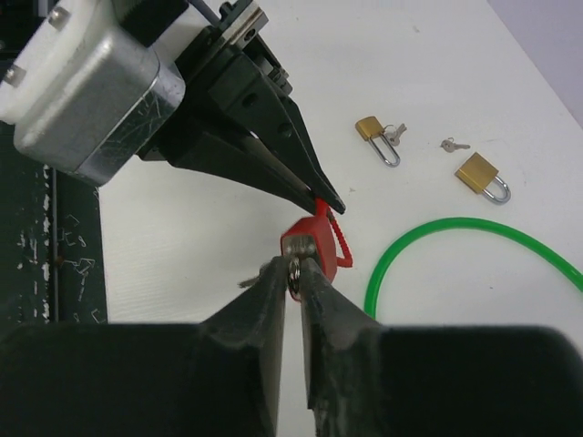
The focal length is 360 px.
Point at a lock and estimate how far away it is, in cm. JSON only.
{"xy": [476, 173], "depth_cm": 44.8}
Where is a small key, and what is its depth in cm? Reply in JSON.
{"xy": [448, 145], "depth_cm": 47.7}
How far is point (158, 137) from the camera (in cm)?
14.6
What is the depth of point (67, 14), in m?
0.09
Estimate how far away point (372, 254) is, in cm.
38.1
